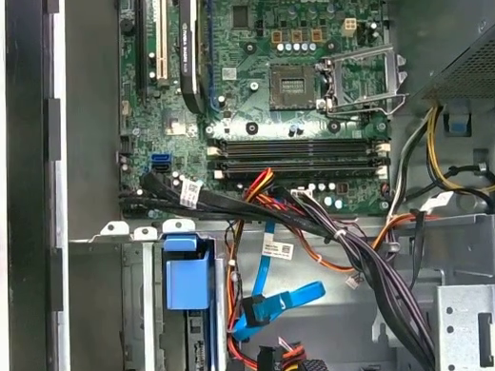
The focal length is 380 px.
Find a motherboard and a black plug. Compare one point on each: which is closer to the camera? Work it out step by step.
Motherboard: pixel (280, 95), depth ~ 34.6 cm
Black plug: pixel (266, 365), depth ~ 18.0 cm
Depths: 18.0 < 34.6
Closer to the camera: black plug
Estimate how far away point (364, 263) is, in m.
0.27
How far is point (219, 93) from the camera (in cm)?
34.7
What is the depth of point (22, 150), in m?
0.18
